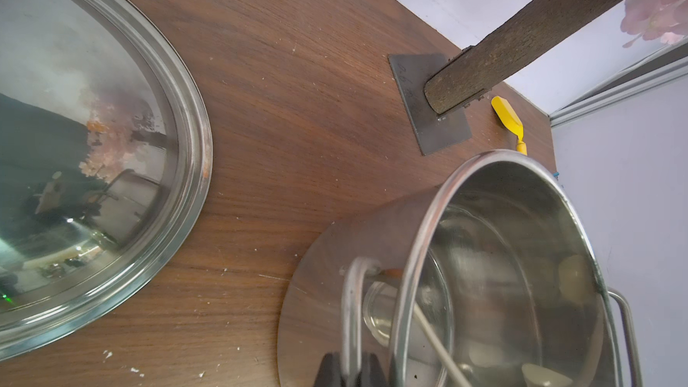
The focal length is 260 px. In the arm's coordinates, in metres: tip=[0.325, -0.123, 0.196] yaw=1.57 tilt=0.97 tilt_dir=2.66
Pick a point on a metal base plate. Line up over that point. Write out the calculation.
Metal base plate: at (439, 131)
Spot straight below the gripper: (348, 351)
Offset right in the image ≈ 0.267 m
Offset up in the image ≈ 0.263 m
Image right, in the arm's axes = (cos(yaw), sin(yaw)) = (cos(1.57), sin(1.57)) = (0.001, 1.000)
Image up, in the arm's axes = (-sin(yaw), cos(yaw)) = (-1.000, 0.001)
Move = offset right × image right + offset up × image up = 0.267 × (0.001, 1.000) + 0.263 × (-1.000, 0.001) = (-0.263, 0.267) m
Target = tip + move = (0.325, -0.123) + (-0.263, 0.267) = (0.062, 0.144) m
Distance to move = √((-0.263)² + 0.267²) = 0.375 m
Lined up before the move (within 0.02 m)? 0.375 ≥ 0.02, so no
